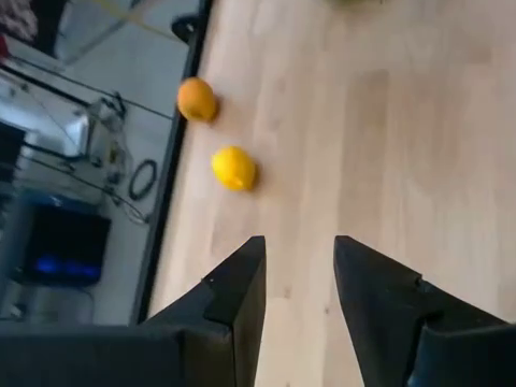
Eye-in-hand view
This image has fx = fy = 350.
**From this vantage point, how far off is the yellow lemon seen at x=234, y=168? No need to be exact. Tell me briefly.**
Measured from the camera, the yellow lemon seen at x=234, y=168 is 17 inches away.

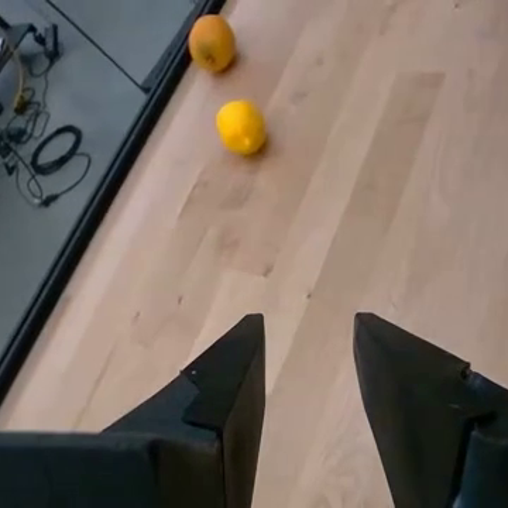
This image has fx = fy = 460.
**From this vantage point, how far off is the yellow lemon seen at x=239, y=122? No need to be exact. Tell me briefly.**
Measured from the camera, the yellow lemon seen at x=239, y=122 is 19 inches away.

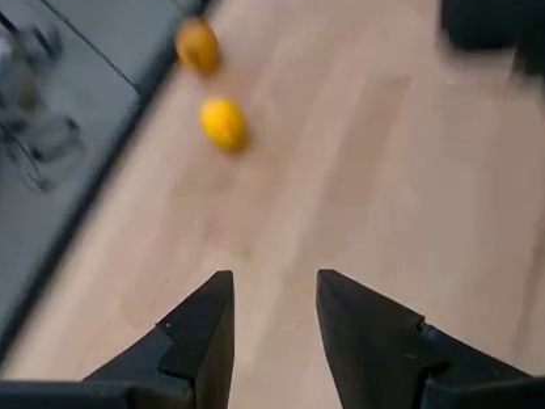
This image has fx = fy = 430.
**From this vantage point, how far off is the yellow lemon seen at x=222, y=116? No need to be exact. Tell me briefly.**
Measured from the camera, the yellow lemon seen at x=222, y=116 is 19 inches away.

